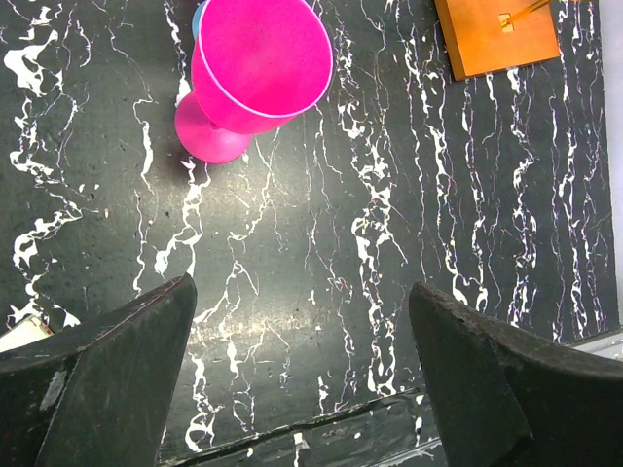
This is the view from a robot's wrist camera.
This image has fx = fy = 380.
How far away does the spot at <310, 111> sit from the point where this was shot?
41.9 centimeters.
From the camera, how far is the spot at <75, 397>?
7.3 centimeters.
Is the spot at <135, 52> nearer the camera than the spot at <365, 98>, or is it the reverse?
The spot at <135, 52>.
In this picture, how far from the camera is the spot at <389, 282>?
45.9 centimeters.
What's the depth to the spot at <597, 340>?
63.8 centimeters.
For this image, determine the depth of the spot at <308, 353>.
41.1 centimeters.
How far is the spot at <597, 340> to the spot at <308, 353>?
54.4 centimeters.
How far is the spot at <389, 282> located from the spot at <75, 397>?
41.3 centimeters.
